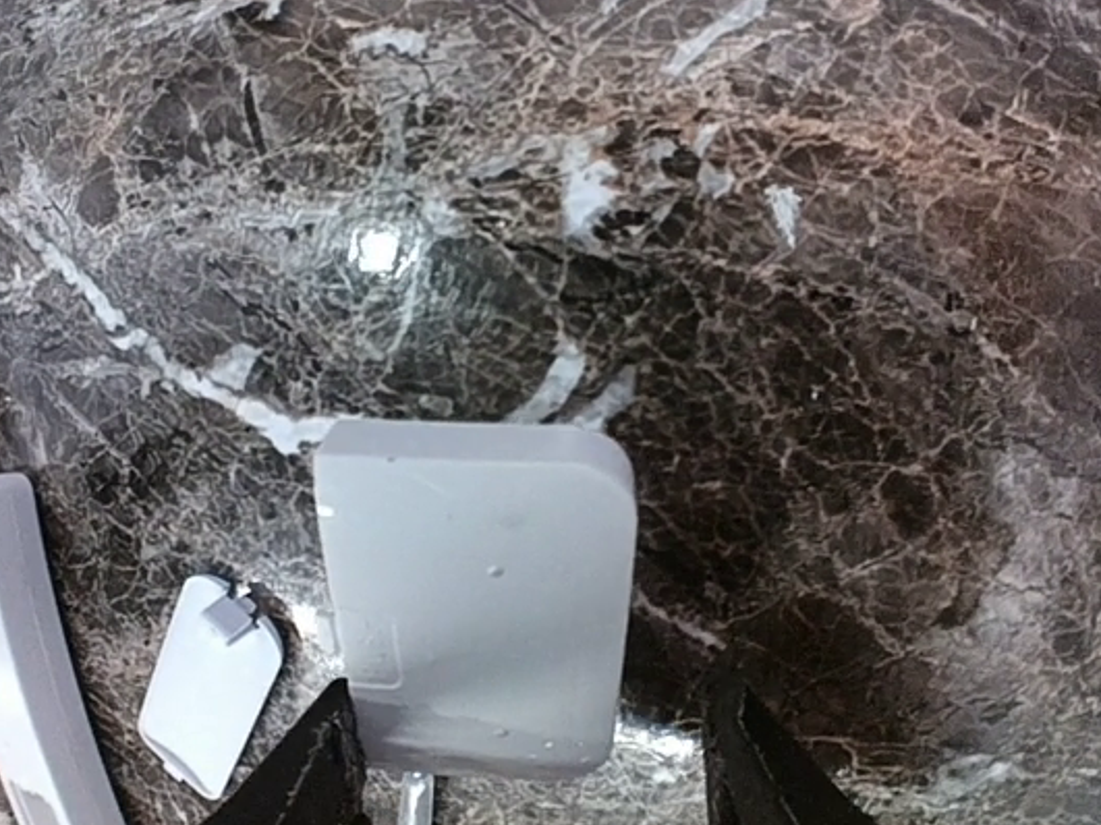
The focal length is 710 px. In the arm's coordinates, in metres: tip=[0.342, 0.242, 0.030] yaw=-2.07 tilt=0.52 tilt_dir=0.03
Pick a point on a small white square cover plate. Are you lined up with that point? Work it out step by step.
Small white square cover plate: pixel (477, 537)
Where the gripper would land: (532, 712)
Gap right in the picture: about 0.000 m
Gap up in the picture: about 0.032 m
Picture right, in the arm's axes = (cos(yaw), sin(yaw)) = (cos(-2.07), sin(-2.07)) = (-0.479, -0.878)
Picture up, in the arm's axes = (-sin(yaw), cos(yaw)) = (0.878, -0.479)
Move = gap right * picture right + gap up * picture up = 0.000 * (-0.479, -0.878) + 0.032 * (0.878, -0.479) = (0.028, -0.015) m
New position = tip + move = (0.342, 0.242) + (0.028, -0.015) = (0.370, 0.227) m
Distance to move = sqrt(0.028^2 + (-0.015)^2) = 0.032 m
Lined up (within 0.02 m)? 0.032 >= 0.02, so no
